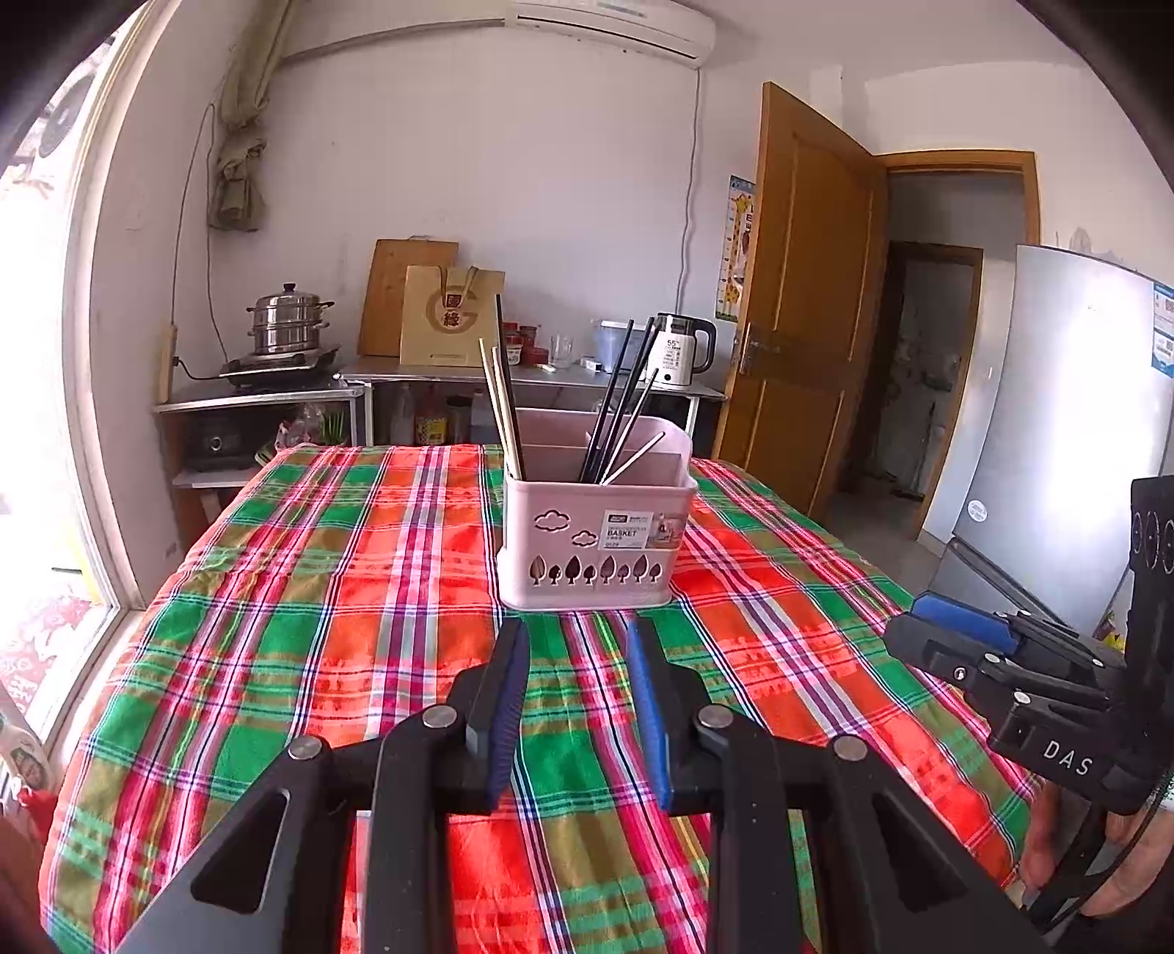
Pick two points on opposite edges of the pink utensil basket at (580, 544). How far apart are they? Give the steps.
Physical span: about 14.2 cm
Opposite edges: (504, 507), (687, 521)
Span in the image = sqrt((687 - 504)^2 + (521 - 507)^2) = 184 px
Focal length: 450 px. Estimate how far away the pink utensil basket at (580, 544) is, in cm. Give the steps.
Distance from the camera = focal length * physical span / span in the image = 450 * 14.2 / 184 = 34.7 cm
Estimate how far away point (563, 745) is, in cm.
24.0
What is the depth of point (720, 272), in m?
1.662
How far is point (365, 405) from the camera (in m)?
1.135
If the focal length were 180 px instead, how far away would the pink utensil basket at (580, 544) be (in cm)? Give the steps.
Distance from the camera = focal length * physical span / span in the image = 180 * 14.2 / 184 = 13.9 cm
